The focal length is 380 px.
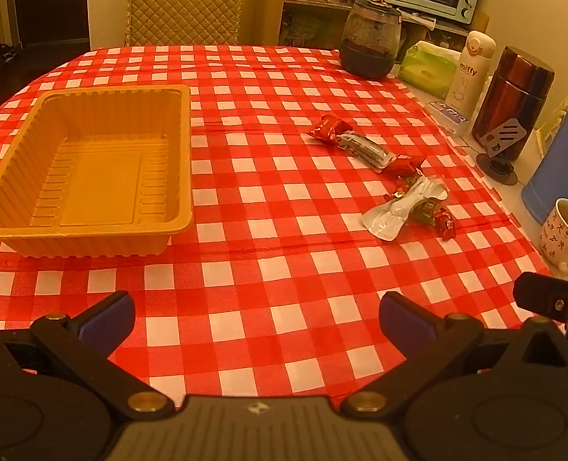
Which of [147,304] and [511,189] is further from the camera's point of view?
[511,189]

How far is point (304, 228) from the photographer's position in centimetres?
41.1

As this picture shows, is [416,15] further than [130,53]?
Yes

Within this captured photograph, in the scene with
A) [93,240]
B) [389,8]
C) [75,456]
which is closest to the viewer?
[75,456]

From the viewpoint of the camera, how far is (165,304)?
0.316 meters

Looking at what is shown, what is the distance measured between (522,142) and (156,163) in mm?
633

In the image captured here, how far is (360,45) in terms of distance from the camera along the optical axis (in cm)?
70.1

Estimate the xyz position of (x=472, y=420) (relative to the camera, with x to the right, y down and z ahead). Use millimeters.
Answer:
(33, 34, 54)

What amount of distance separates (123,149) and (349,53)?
1.717ft

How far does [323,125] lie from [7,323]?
0.467 metres

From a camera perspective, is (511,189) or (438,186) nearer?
(438,186)

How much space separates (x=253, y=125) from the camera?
21.16 inches

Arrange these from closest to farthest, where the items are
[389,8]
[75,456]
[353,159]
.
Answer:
[75,456], [353,159], [389,8]

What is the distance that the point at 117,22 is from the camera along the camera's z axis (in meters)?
1.297

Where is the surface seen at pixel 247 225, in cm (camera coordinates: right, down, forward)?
(-3.9, -0.5, 40.0)

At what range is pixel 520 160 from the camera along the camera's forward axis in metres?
0.637

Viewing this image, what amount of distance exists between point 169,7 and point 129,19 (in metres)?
0.153

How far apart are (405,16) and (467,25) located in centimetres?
37.6

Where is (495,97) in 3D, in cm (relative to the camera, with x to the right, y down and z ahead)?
(39.7, -23.5, 58.2)

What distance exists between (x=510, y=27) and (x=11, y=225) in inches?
63.97

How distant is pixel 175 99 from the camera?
18.21 inches

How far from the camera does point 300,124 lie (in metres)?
0.562

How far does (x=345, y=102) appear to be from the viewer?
646 millimetres
